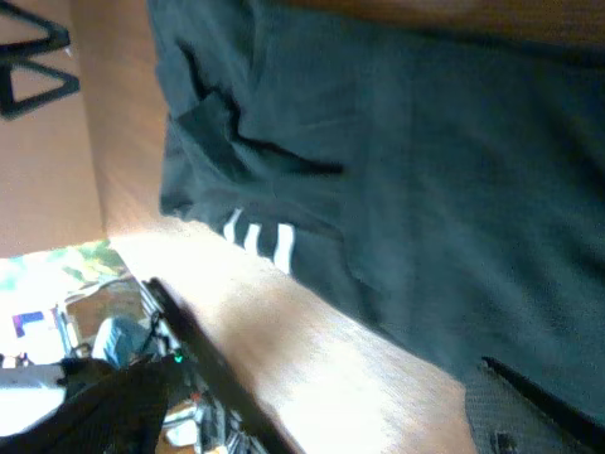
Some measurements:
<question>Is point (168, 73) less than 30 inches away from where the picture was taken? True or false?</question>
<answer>true</answer>
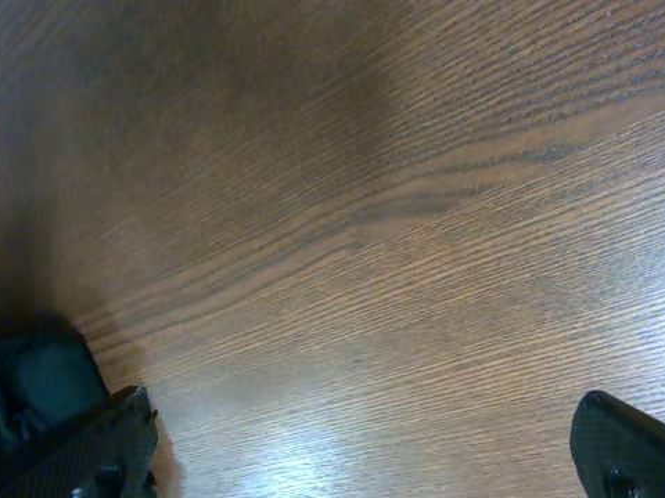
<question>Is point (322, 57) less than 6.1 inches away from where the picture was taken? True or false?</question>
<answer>false</answer>
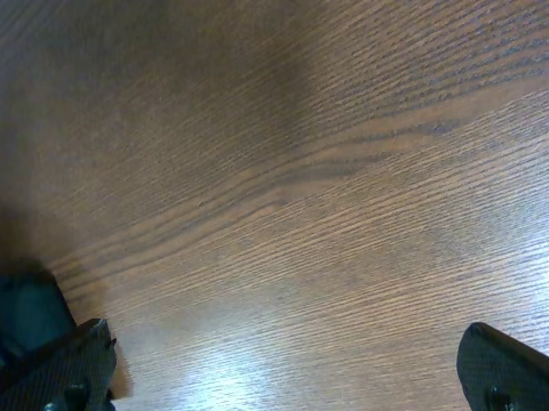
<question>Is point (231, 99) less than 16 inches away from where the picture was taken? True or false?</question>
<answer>true</answer>
